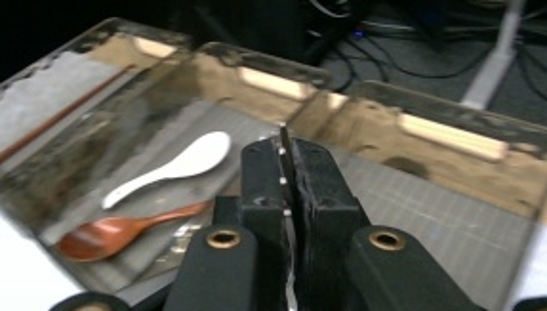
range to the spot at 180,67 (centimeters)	45.0
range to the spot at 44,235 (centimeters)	38.0
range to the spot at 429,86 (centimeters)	149.0
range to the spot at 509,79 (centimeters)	148.0
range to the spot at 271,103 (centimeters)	45.0
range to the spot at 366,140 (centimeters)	39.6
